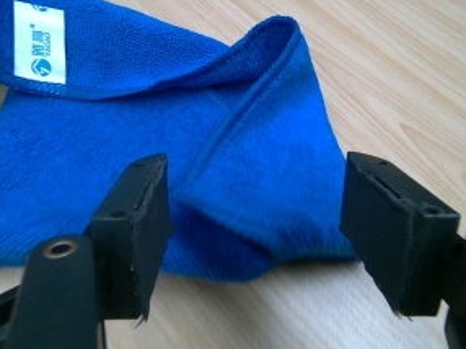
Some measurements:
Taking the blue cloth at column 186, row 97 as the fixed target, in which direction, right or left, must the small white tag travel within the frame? right
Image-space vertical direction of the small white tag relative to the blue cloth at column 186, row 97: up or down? up
